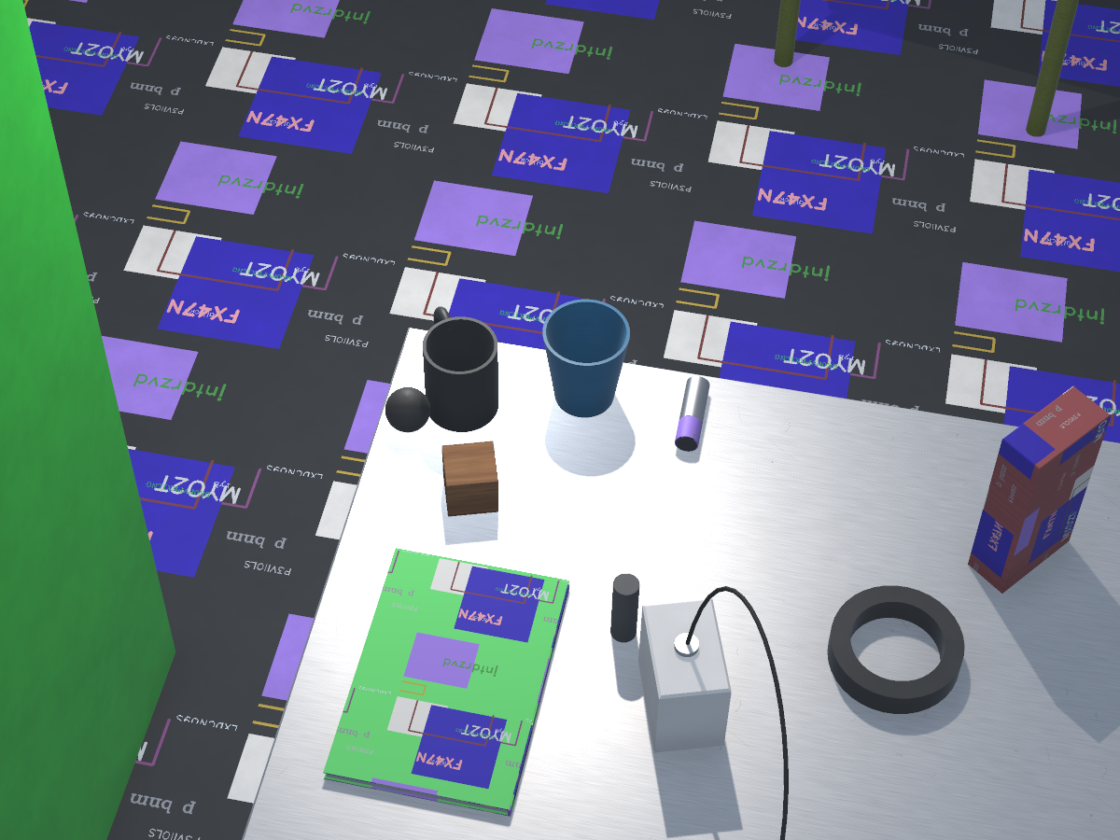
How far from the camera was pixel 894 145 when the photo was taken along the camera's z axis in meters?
3.11

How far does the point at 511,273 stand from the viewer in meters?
2.95

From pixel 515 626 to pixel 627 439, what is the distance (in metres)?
0.23

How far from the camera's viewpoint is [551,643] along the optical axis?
178.1cm

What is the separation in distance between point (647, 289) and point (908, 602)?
1.20 metres

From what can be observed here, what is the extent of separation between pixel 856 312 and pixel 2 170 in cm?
139.8

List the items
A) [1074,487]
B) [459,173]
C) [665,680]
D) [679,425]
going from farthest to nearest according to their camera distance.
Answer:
[459,173]
[679,425]
[1074,487]
[665,680]

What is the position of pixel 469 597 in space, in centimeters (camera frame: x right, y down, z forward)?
(-7.5, 14.7, 180.8)

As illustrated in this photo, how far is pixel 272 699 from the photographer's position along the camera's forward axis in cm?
253.5

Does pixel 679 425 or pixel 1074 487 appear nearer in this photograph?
pixel 1074 487

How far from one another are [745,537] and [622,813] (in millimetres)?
285

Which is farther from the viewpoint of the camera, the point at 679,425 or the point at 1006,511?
the point at 679,425

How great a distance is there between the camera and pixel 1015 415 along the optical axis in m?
2.81

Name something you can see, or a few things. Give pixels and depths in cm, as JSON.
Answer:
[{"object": "cube", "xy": [470, 478], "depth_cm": 184.2}, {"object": "mug", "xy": [460, 371], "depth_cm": 186.8}]

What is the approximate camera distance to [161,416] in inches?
109.94

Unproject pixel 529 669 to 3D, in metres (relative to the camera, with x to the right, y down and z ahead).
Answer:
(-0.024, 0.201, 1.765)

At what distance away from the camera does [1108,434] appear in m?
2.79

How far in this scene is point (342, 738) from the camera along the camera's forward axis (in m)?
1.72
